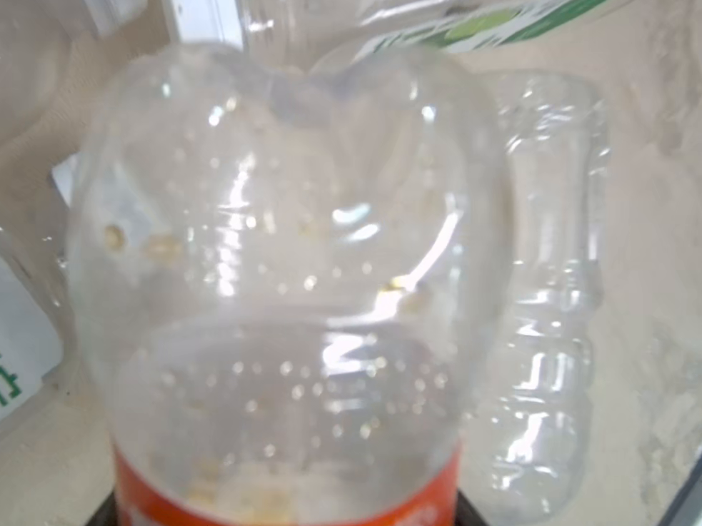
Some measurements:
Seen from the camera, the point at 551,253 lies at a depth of 210 millimeters.
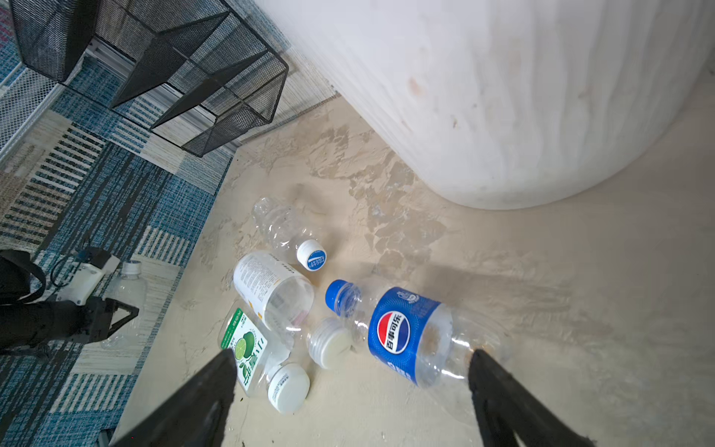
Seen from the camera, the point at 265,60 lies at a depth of 481 millimeters.
